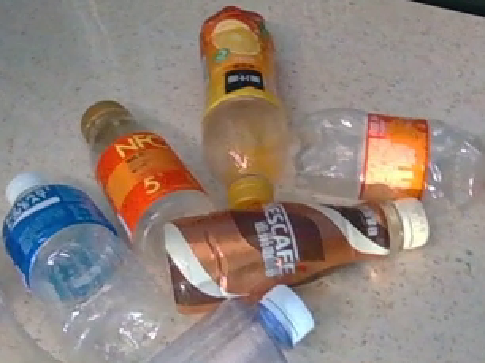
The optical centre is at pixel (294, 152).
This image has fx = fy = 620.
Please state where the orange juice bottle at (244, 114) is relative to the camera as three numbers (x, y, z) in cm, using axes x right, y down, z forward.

(-3.4, -2.6, 43.4)

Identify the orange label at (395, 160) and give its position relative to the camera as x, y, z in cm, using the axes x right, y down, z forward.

(6.5, 0.6, 40.0)

